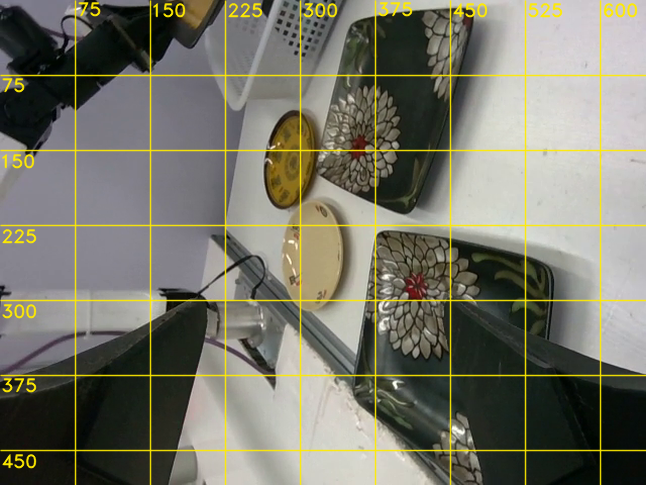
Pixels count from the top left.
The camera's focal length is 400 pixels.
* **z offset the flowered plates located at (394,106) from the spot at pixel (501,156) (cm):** 9.3
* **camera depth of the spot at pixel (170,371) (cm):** 11.4
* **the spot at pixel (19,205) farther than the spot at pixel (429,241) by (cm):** 33.5
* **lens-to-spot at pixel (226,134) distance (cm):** 83.2
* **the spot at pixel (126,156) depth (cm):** 75.1
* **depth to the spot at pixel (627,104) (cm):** 25.5
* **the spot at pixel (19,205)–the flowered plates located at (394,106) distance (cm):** 67.7
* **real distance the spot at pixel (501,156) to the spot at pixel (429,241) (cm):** 9.3
